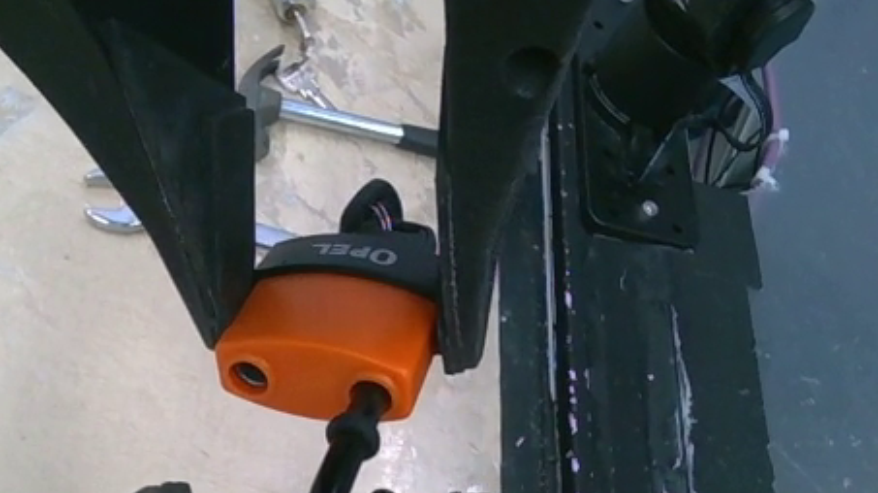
Query: How wide do my fingers need to spread to hold the padlock at 328,332 in centimetres?
Result: 4.3cm.
Query: Estimate the distance from the camera to the padlock at 328,332. Use centimetres.
Result: 16.8cm.
